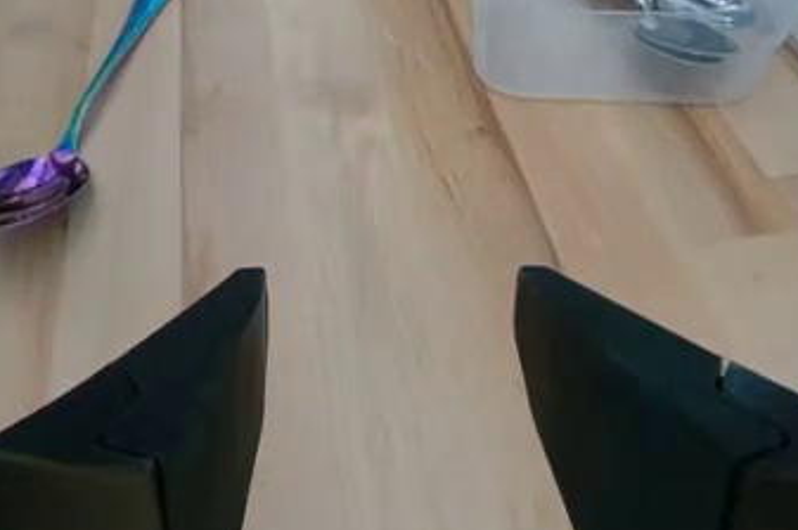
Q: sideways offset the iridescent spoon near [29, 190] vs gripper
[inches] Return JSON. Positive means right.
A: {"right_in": -5.1}
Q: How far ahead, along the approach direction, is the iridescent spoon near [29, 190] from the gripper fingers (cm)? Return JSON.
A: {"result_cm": 18.1}
